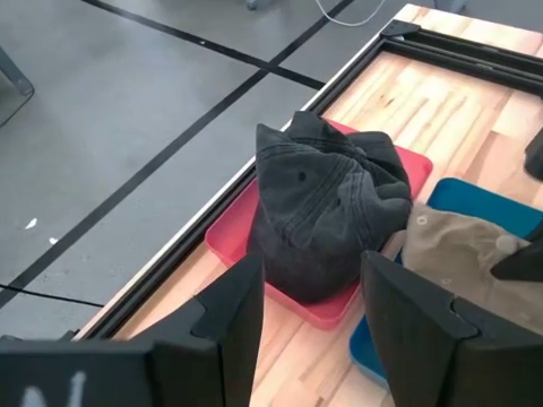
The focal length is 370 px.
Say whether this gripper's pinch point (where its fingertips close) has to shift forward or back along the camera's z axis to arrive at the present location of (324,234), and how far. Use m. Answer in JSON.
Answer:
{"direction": "forward", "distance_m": 0.260}

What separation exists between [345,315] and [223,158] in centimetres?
151.0

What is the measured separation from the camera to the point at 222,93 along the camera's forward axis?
2.188 metres

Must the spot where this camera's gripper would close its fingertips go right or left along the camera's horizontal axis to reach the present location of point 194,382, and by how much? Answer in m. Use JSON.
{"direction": "left", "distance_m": 0.023}

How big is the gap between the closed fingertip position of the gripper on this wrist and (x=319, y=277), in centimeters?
30.6

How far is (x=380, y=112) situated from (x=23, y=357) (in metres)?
0.646

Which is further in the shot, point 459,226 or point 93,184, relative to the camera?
point 93,184

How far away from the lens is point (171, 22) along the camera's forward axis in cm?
280.3

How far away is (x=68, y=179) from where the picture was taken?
1.904 m

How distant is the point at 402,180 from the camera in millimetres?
434

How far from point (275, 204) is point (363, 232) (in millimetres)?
100

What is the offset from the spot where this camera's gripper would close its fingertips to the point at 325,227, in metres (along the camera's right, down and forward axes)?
(0.042, 0.005, 0.262)

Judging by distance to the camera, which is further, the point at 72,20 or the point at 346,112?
the point at 72,20

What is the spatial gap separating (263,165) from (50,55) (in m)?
2.975

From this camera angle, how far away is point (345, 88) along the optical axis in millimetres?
669

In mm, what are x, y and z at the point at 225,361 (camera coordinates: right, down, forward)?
(-8, 26, 61)

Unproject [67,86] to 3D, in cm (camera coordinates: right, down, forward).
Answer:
(-133.6, -76.6, 242.5)

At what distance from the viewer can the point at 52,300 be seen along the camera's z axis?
4.867ft

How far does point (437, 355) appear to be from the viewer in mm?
63

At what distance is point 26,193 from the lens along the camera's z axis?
6.160 feet

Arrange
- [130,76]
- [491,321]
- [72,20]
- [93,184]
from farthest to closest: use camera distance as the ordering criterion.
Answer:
[72,20] > [130,76] > [93,184] > [491,321]

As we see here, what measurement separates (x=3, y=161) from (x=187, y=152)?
1.050 m

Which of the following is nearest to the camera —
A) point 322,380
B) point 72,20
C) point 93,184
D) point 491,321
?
point 491,321

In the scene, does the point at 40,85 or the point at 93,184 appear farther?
the point at 40,85

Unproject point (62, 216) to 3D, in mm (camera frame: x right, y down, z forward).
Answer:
(-989, 62, 1754)

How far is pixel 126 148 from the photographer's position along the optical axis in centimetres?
199.3

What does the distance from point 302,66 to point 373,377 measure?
7.125 ft
